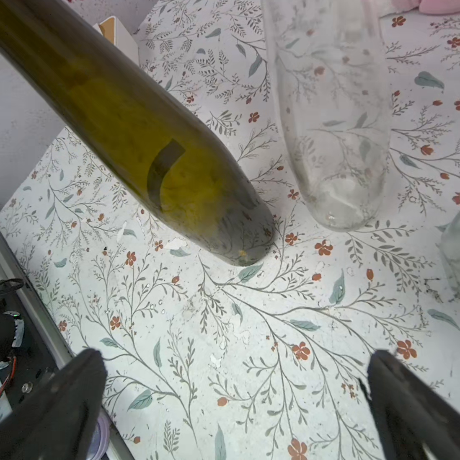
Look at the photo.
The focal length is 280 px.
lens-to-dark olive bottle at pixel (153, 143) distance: 0.151 m
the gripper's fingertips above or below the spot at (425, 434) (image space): above
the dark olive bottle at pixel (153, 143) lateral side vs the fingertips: left
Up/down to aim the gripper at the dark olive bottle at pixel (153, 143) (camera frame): up
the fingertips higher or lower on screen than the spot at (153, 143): lower
